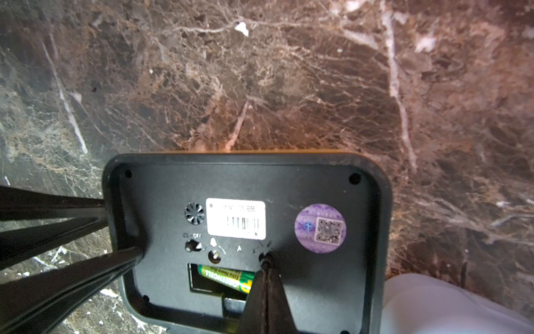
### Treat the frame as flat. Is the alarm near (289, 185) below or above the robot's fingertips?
Above.

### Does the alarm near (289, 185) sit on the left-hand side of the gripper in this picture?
No.

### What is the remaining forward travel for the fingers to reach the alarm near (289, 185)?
Approximately 11 millimeters.

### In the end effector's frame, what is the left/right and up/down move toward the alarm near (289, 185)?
10 millimeters right, 44 millimeters up.

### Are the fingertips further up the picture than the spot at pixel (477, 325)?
Yes.

